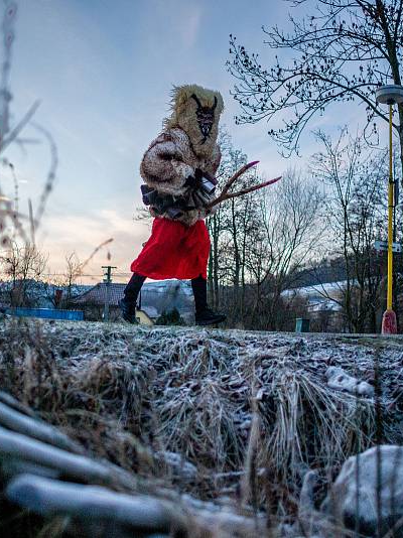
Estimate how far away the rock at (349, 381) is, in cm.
246.7
